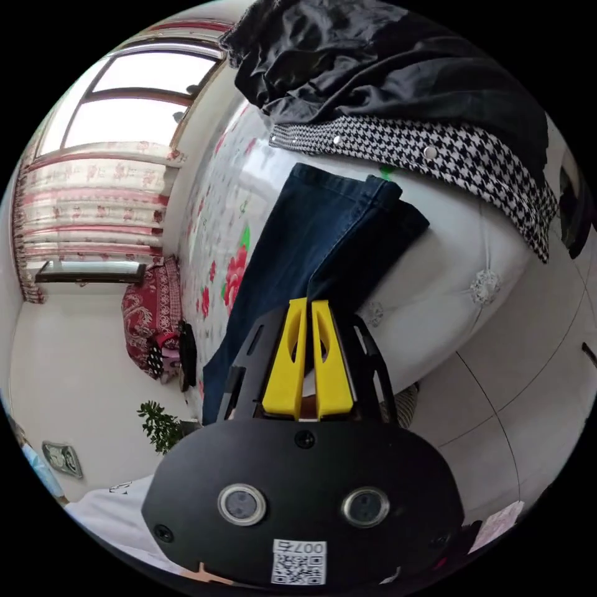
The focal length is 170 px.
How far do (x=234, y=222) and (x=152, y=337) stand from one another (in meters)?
1.676

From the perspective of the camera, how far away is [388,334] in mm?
197

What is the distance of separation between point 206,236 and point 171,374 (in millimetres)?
1706

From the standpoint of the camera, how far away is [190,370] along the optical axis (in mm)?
1118

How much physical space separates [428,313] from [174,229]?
8.840 feet

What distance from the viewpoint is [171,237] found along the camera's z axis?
6.222ft

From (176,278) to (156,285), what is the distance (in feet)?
0.953

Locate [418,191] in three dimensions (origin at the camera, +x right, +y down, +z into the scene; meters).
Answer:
(0.147, -0.141, 0.160)

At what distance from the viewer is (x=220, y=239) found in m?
0.679

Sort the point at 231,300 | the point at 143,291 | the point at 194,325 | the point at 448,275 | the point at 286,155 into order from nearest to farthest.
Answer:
the point at 448,275
the point at 286,155
the point at 231,300
the point at 194,325
the point at 143,291

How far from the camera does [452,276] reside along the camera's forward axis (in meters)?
0.144

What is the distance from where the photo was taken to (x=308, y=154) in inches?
11.37

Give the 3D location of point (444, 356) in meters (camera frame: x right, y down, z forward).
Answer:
(0.167, 0.060, 0.154)

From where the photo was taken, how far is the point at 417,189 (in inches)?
6.32

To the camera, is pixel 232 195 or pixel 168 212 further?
pixel 168 212

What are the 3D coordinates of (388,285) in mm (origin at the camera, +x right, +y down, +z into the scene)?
(108, -23, 197)

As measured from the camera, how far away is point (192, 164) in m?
1.406

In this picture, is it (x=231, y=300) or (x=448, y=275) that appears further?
(x=231, y=300)

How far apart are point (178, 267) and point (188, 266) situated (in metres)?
0.901

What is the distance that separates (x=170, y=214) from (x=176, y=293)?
101.9cm

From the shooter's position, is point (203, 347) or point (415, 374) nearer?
point (415, 374)

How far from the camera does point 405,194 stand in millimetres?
167

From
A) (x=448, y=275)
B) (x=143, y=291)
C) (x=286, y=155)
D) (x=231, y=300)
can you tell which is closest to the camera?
(x=448, y=275)
